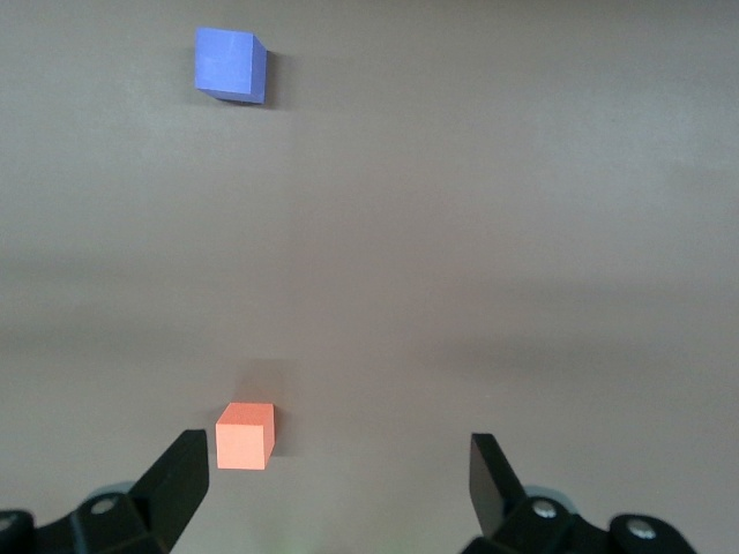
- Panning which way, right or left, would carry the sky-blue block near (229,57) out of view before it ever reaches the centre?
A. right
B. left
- A
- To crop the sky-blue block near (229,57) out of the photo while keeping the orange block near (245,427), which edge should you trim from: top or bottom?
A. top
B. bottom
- A
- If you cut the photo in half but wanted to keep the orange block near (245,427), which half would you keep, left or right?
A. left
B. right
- A
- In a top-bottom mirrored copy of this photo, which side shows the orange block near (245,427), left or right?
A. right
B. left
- B
